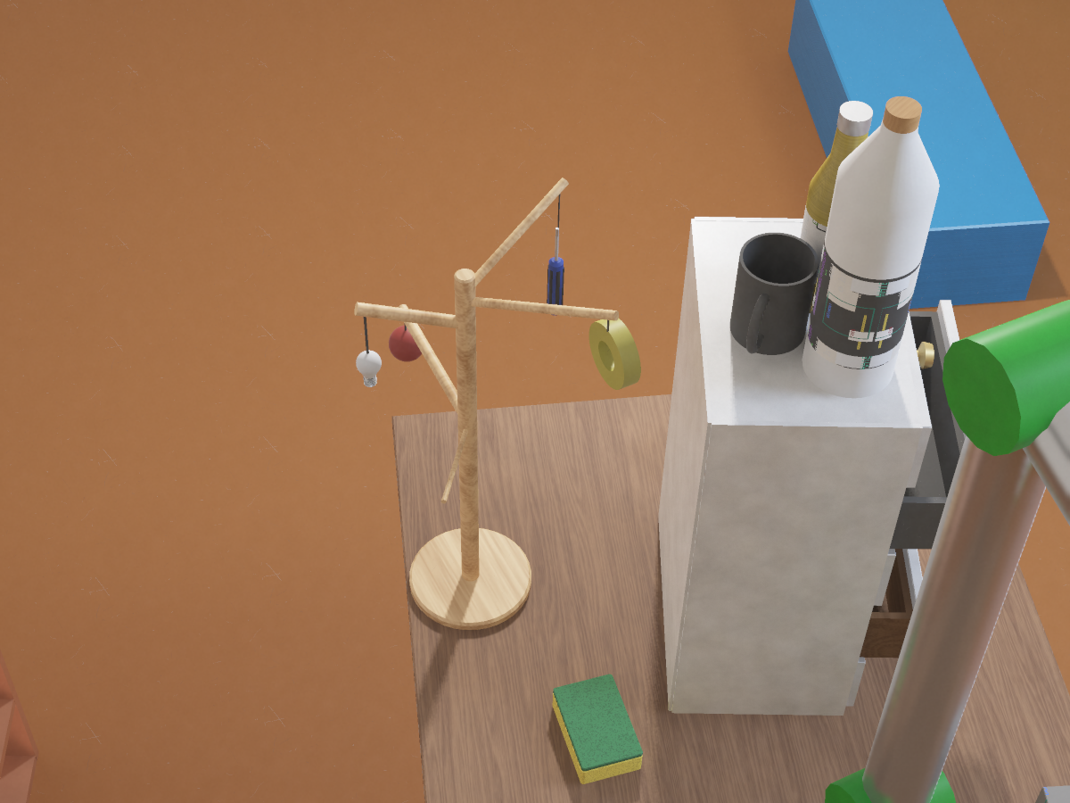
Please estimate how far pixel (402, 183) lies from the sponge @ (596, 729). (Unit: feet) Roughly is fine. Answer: 7 feet
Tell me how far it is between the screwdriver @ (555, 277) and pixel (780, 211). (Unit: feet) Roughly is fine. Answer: 6 feet
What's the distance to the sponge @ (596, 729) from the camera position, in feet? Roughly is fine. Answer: 6 feet
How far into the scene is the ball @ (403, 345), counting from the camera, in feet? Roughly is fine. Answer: 7 feet
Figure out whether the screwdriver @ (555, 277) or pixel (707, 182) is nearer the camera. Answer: the screwdriver @ (555, 277)
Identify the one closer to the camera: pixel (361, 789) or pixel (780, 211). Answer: pixel (361, 789)
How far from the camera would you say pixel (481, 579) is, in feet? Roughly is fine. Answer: 7 feet
